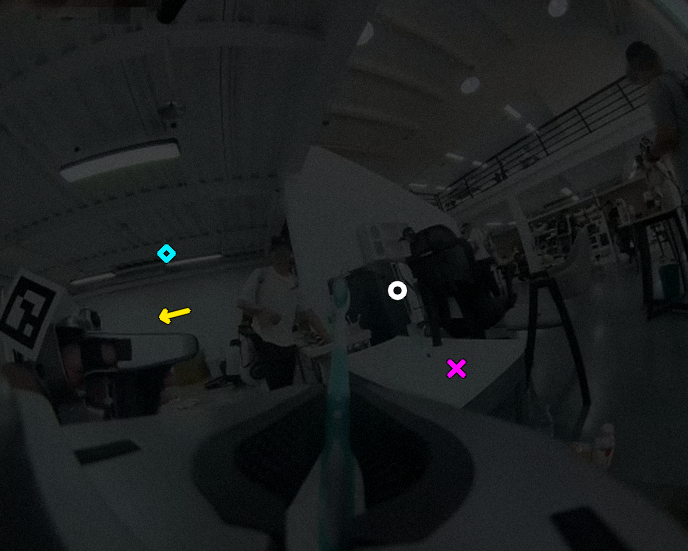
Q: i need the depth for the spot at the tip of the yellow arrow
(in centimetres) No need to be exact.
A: 366 centimeters.
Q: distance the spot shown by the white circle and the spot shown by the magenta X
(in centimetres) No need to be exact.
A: 150 centimeters.
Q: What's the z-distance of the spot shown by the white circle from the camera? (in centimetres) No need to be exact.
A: 209 centimeters.
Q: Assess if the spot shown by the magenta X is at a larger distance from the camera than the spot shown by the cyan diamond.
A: No.
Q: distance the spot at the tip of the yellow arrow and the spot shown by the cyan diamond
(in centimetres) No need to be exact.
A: 139 centimeters.
